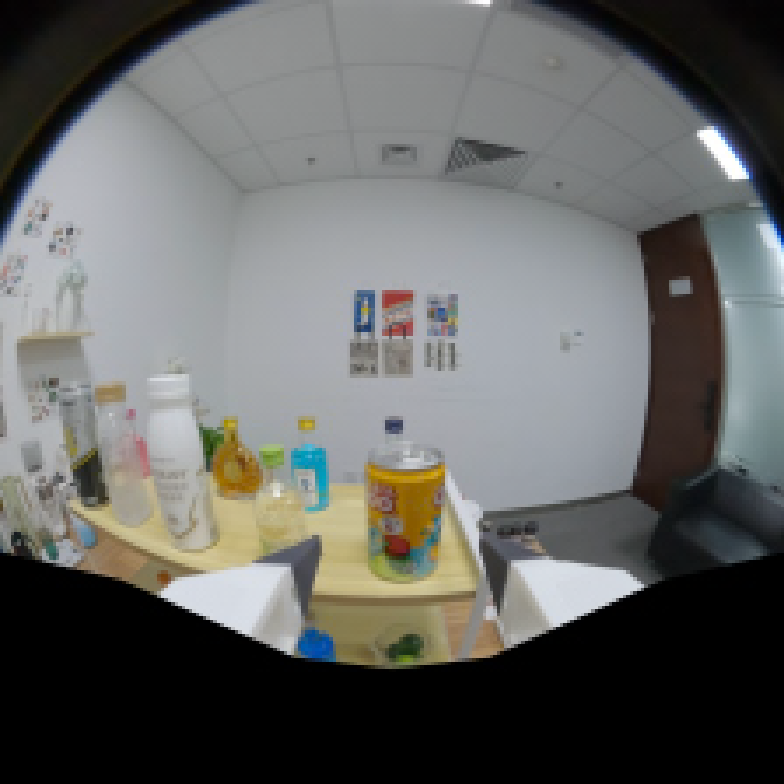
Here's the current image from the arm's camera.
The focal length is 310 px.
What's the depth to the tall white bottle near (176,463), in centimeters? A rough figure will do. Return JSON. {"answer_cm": 19}
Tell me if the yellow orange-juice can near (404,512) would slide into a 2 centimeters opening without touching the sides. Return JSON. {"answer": false}
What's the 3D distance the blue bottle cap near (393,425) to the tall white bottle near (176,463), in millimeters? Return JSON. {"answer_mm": 202}
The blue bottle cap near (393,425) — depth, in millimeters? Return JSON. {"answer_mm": 300}
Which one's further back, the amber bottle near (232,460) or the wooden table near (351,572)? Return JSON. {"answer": "amber bottle"}
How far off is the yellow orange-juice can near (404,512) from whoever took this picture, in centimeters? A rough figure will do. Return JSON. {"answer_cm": 18}
